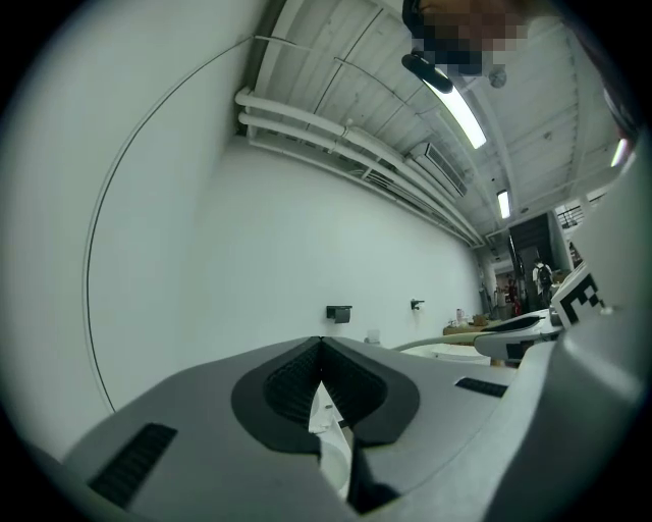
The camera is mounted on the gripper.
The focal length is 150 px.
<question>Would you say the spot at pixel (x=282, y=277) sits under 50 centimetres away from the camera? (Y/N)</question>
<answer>N</answer>
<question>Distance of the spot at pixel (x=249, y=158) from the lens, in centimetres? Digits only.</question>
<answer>121.4</answer>
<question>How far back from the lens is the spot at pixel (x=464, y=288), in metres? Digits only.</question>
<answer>2.640</answer>
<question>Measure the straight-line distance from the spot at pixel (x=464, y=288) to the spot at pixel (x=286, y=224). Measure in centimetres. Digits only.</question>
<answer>373.0</answer>
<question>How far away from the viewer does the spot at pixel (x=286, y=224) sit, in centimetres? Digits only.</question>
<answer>121.1</answer>
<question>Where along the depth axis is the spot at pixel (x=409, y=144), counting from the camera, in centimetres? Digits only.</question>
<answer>151.8</answer>
